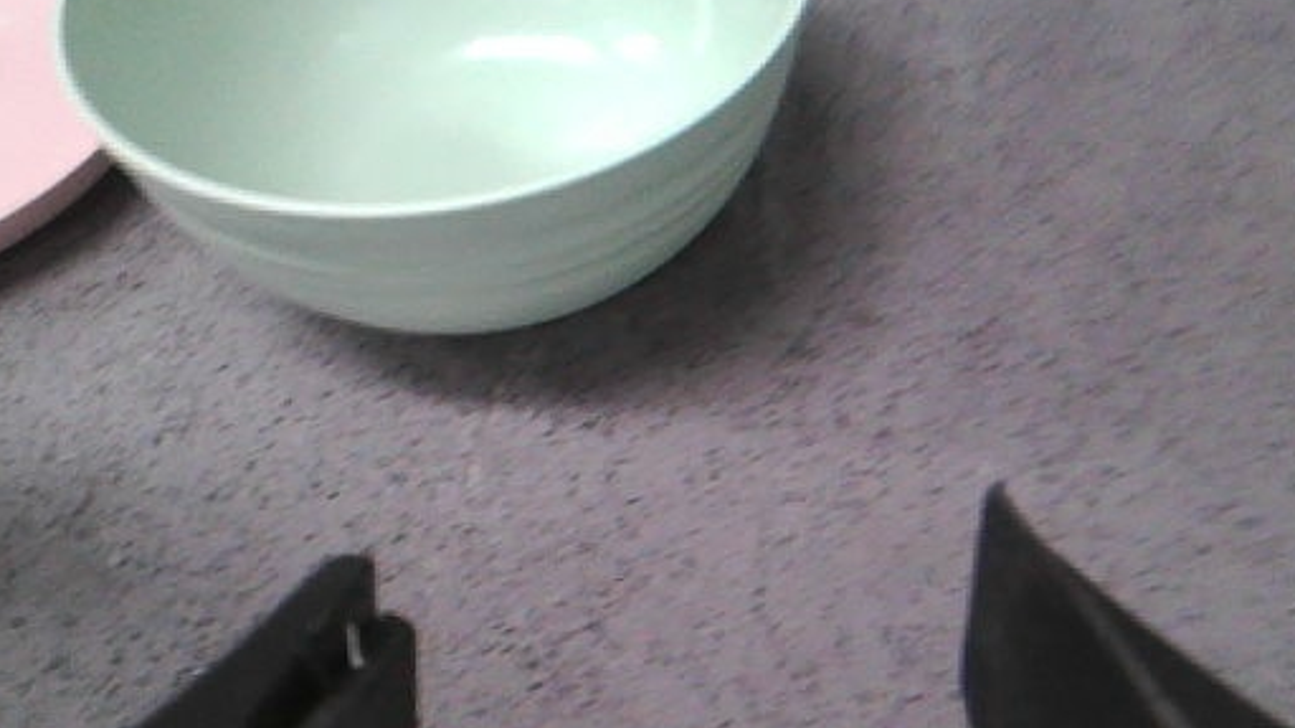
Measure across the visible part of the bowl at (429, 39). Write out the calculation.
Actual size: about 18.0 cm
Edges: (59, 48), (794, 48)
Apparent size = 794 - 59 = 735 px
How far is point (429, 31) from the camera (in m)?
0.423
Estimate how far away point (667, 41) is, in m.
0.408
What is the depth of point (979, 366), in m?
0.346
